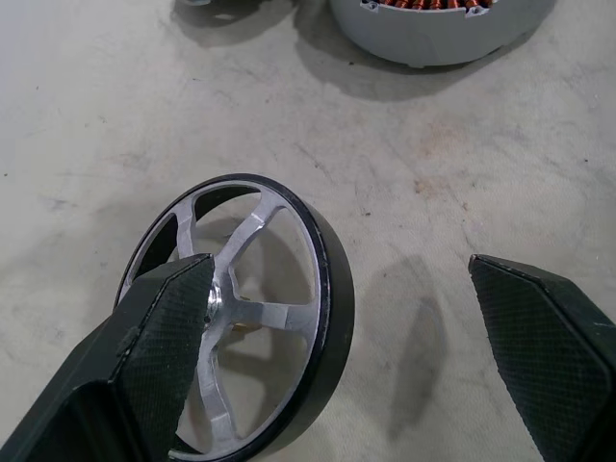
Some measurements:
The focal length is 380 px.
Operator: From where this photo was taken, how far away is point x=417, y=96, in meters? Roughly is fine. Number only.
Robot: 0.14
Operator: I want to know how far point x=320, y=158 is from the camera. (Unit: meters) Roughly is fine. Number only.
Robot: 0.14
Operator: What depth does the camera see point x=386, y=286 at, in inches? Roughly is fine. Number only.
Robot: 5
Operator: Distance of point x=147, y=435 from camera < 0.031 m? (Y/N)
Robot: N.
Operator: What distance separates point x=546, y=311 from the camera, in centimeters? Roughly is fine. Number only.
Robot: 7
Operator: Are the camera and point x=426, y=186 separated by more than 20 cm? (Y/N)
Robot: N.
